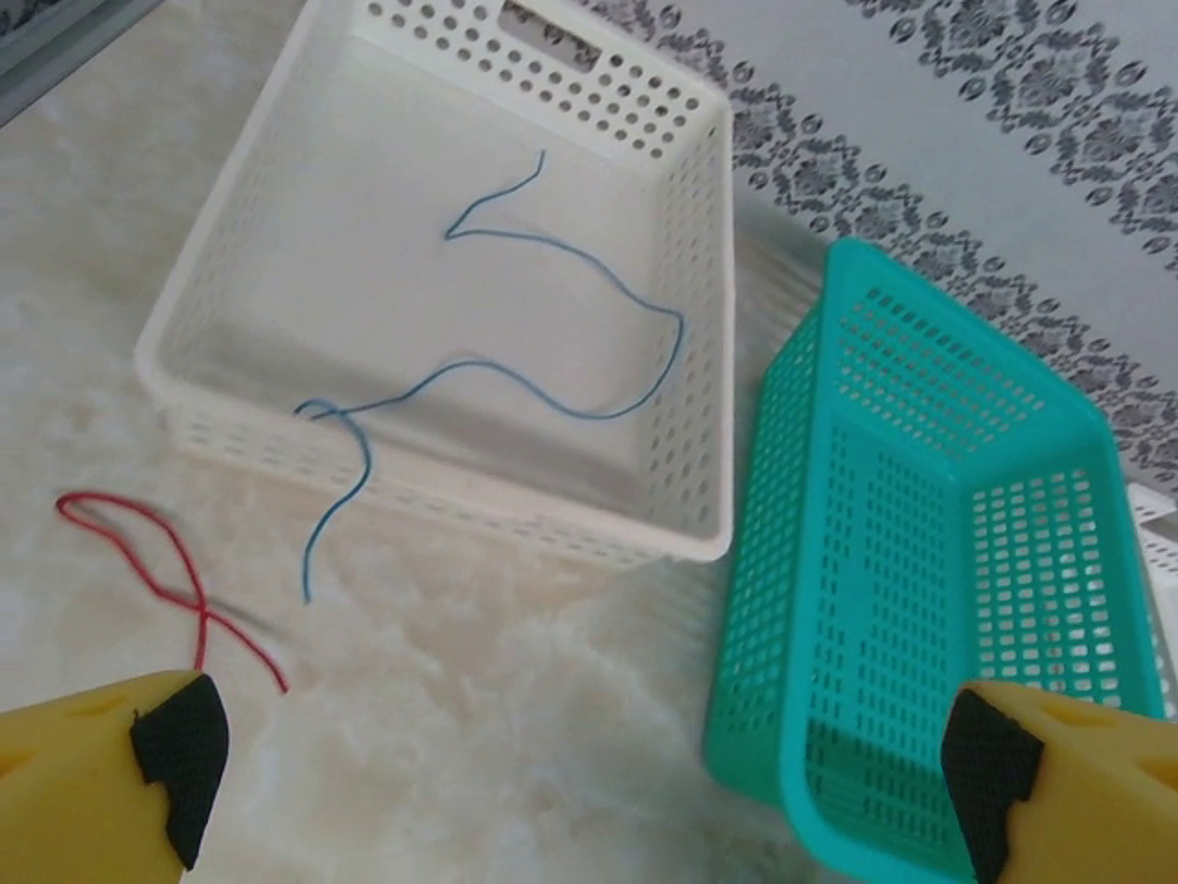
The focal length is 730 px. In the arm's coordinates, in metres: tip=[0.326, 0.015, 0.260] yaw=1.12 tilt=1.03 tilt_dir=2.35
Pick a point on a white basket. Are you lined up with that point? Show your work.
White basket: at (317, 284)
Spot straight below the gripper: (281, 786)
Gap right in the picture ≈ -0.027 m, after correcting for the viewing angle (in raw pixels, the point is right of the landing spot)
Gap up in the picture ≈ 0.239 m
Picture right, in the arm's axes = (cos(yaw), sin(yaw)) = (cos(1.12), sin(1.12)) = (0.436, 0.900)
Picture up, in the arm's axes = (-sin(yaw), cos(yaw)) = (-0.900, 0.436)
Move = gap right * picture right + gap up * picture up = -0.027 * (0.436, 0.900) + 0.239 * (-0.900, 0.436) = (-0.227, 0.080) m
New position = tip + move = (0.326, 0.015) + (-0.227, 0.080) = (0.099, 0.095) m
Distance to move = sqrt((-0.227)^2 + 0.080^2) = 0.241 m
Lined up (within 0.02 m)? 0.241 >= 0.02, so no
